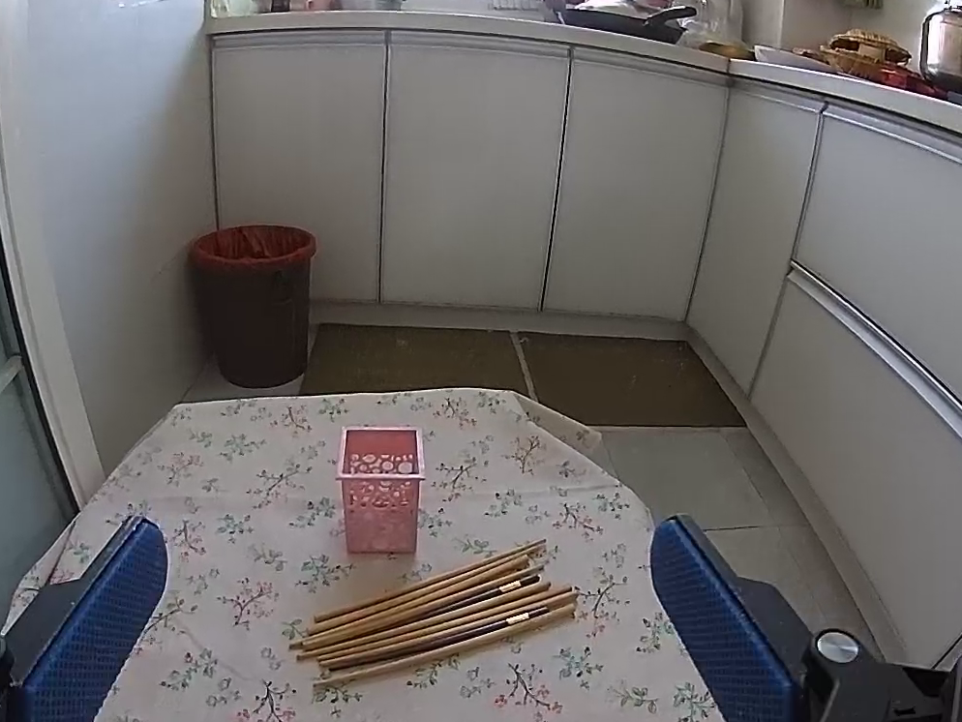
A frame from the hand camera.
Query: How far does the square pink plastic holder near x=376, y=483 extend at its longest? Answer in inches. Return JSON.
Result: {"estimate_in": 4.8}
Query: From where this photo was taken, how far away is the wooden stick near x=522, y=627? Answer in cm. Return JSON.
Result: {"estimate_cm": 47.9}
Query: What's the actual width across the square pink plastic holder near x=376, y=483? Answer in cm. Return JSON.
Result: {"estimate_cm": 6.8}
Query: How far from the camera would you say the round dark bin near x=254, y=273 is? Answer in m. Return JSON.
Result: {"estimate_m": 1.125}
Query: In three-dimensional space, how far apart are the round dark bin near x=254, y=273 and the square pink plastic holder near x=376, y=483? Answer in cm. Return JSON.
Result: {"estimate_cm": 72.5}
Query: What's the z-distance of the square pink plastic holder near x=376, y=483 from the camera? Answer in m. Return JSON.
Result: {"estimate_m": 0.513}
